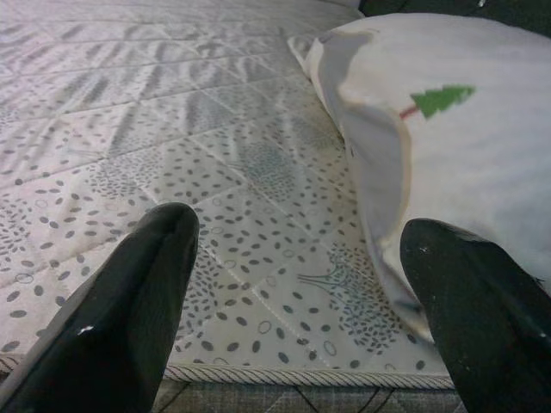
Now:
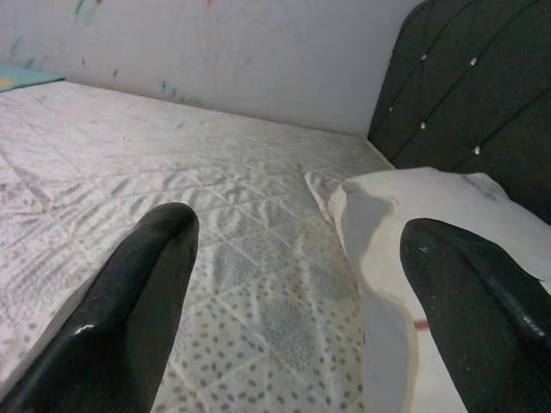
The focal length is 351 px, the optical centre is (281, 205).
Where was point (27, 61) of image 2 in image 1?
out of view
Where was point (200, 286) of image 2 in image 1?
[171, 127]
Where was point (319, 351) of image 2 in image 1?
[300, 188]
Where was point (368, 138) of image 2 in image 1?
[358, 8]
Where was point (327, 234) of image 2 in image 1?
[310, 92]
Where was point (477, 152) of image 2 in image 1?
[481, 5]
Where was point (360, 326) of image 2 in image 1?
[342, 170]
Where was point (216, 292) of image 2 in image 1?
[189, 133]
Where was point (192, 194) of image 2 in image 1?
[159, 46]
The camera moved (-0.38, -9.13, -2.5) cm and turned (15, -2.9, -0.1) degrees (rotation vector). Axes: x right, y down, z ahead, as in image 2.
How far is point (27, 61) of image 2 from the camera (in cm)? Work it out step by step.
In image 1: out of view, so can't triangulate
Depth ≈ 133.9 cm
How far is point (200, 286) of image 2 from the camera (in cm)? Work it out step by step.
In image 1: (171, 127)
Lens distortion: small
With the camera's turn undone = (171, 127) rotated by (-15, 2.9, 0.1) degrees = (193, 220)
Shift in y = 220 - 286 = -66 px
Pixels from centre = 220 - 205 = 15 px
Depth = (focal length * move down - pixels from centre * move ahead) / shift = (351 * (-9.13) - 15 * (-2.5)) / (-66) = (-3204.63 - (-37.5)) / (-66) = -3167.13 / (-66) = 48.0 cm
